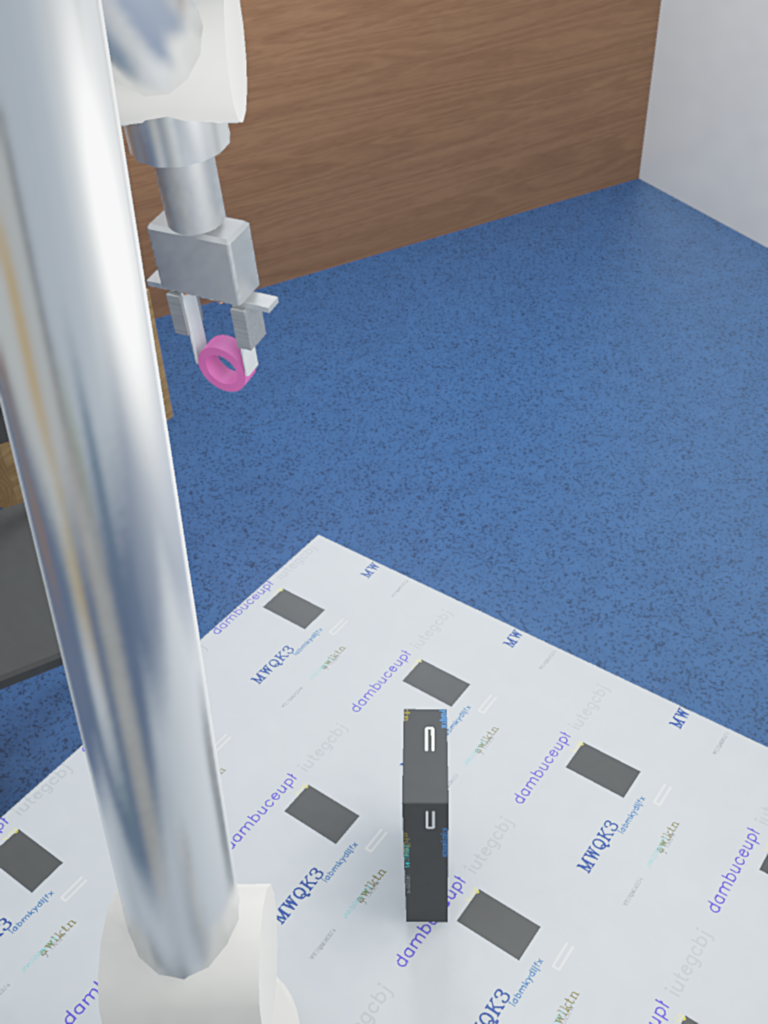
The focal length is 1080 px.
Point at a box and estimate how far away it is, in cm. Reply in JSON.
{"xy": [425, 814], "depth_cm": 84.6}
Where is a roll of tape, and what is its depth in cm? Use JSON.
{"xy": [218, 369], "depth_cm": 99.1}
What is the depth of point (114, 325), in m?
0.49
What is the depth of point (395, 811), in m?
1.04
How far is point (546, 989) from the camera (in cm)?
90.4
